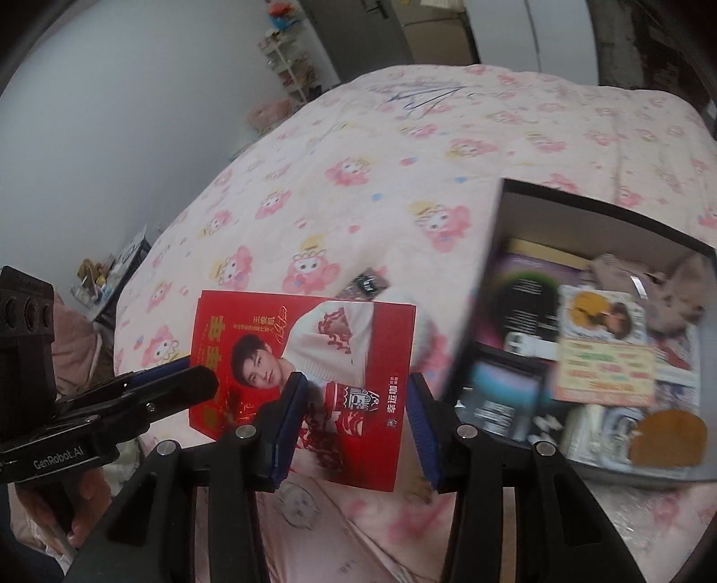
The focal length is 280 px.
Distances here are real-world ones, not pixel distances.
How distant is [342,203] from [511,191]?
0.278 meters

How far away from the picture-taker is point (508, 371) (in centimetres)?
18.8

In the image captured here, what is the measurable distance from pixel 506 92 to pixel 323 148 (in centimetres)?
58.9

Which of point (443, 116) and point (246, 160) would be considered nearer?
point (443, 116)

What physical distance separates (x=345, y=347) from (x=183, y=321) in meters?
0.415

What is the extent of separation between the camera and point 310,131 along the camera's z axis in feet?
2.504

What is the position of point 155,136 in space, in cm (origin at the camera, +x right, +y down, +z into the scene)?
(-137.0, -117.9, 126.4)

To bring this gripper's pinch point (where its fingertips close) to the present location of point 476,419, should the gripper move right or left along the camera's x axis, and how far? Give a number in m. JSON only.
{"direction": "right", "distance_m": 0.092}

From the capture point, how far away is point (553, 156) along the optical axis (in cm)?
34.0

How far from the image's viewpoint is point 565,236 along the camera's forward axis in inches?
9.03

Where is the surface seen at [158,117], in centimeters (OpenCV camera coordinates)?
(-135.7, -131.5, 120.8)

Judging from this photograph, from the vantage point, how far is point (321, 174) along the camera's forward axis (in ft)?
1.585

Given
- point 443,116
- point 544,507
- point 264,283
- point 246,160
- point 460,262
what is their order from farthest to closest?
point 246,160 > point 443,116 > point 264,283 > point 460,262 > point 544,507

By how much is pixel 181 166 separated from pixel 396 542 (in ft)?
7.268

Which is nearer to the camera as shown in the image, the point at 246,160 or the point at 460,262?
the point at 460,262

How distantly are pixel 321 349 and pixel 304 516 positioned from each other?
207 millimetres

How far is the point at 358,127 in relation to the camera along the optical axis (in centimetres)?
53.4

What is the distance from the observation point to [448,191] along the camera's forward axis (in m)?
0.379

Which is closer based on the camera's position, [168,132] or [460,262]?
[460,262]

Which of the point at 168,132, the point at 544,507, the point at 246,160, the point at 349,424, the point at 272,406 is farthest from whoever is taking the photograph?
the point at 168,132

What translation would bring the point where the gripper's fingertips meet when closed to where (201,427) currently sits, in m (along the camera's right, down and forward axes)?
(-0.097, 0.039, 0.014)

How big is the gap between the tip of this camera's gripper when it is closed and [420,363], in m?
0.143

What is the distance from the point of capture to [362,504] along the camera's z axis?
0.206 meters

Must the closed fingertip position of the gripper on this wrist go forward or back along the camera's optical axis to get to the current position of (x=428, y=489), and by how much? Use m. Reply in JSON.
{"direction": "forward", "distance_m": 0.064}

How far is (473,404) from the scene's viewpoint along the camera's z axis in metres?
0.190

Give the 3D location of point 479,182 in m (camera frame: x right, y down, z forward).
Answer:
(0.194, -0.192, 0.366)

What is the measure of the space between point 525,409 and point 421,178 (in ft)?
1.242
